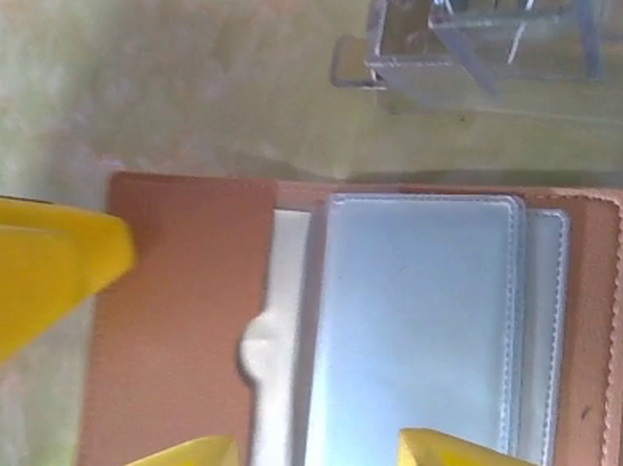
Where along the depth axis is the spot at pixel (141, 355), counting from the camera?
0.199 metres

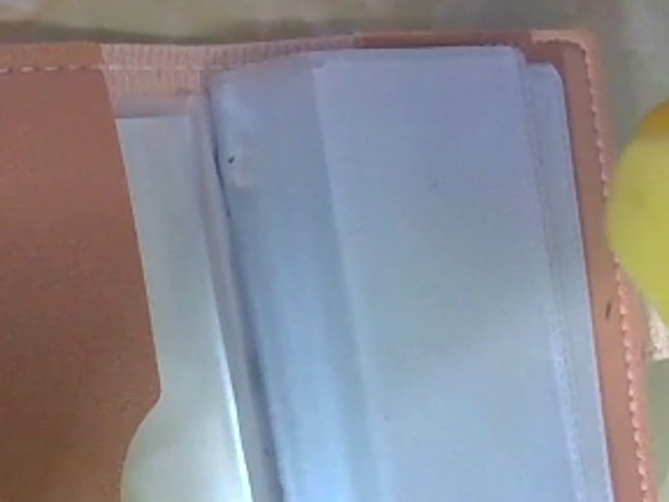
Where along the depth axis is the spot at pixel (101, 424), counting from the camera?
0.102 metres

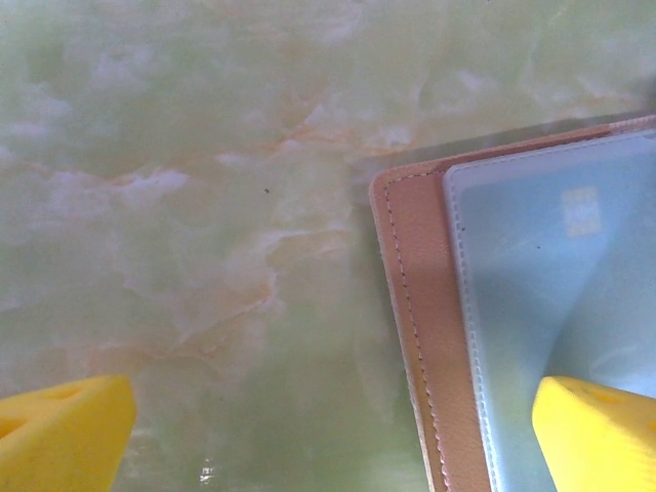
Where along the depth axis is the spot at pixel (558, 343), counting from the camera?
0.096 metres

